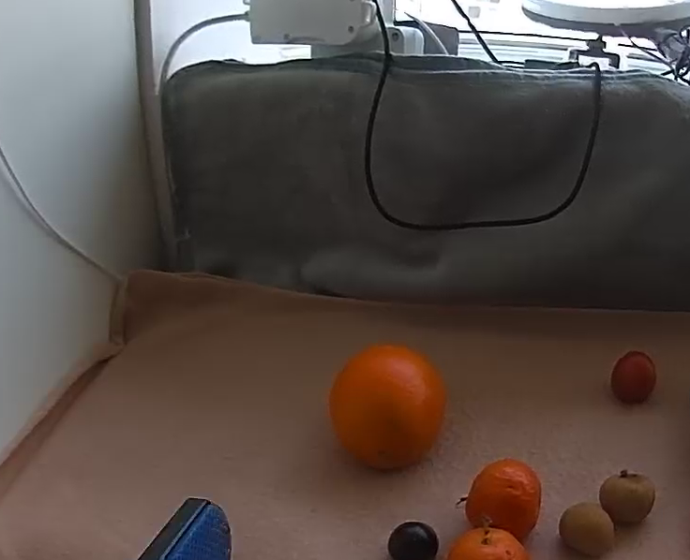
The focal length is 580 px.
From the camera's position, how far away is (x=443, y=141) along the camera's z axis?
0.388 m

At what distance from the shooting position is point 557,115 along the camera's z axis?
0.368m

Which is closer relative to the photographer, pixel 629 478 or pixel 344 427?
pixel 629 478

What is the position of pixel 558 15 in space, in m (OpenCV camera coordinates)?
(0.234, -0.320, 0.597)

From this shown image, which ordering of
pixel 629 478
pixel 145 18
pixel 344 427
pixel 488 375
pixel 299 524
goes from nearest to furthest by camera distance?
pixel 629 478
pixel 299 524
pixel 344 427
pixel 488 375
pixel 145 18

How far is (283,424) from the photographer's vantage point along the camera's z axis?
348 mm

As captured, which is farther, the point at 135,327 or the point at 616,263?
the point at 135,327

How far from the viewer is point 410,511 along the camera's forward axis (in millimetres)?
276

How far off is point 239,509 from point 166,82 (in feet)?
1.106

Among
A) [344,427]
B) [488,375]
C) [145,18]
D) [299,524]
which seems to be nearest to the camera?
[299,524]

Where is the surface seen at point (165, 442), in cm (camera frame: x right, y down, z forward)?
(-11.6, 9.7, 33.9)

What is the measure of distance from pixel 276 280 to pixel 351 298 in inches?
2.68

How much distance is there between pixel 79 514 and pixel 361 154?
0.304m

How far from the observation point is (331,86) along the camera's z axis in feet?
1.351

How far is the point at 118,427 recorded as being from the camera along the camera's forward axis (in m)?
0.353

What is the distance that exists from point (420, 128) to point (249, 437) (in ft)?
0.761

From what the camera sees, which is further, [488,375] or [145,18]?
[145,18]

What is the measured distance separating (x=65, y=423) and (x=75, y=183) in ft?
0.553

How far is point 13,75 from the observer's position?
1.014 feet

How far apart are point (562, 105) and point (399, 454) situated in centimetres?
25.7

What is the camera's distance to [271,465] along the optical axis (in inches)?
12.41

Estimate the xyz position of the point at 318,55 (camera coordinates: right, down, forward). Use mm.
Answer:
(-28, -179, 439)

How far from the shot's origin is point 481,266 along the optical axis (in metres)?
0.413
